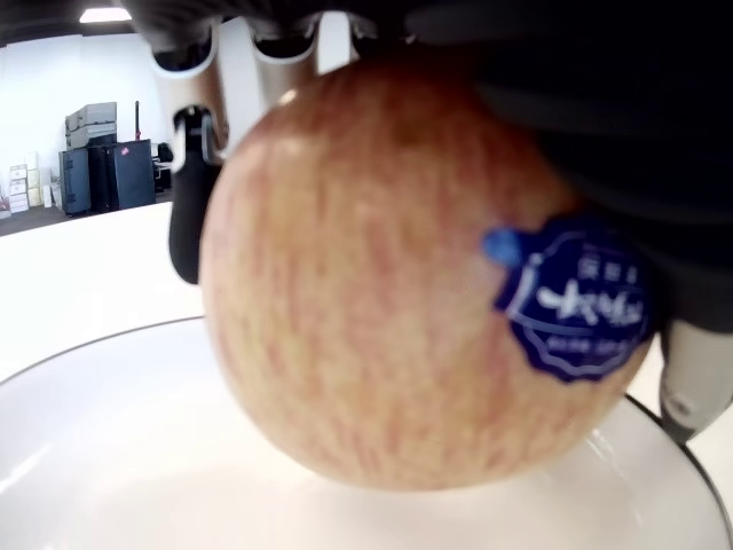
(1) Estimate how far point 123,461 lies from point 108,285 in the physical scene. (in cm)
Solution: 22.4 cm
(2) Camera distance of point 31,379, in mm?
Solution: 109 mm
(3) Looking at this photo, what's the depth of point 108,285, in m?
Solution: 0.302 m
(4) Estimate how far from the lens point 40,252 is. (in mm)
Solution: 377 mm
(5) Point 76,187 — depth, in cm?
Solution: 281.6 cm
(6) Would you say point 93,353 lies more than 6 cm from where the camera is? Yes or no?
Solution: yes
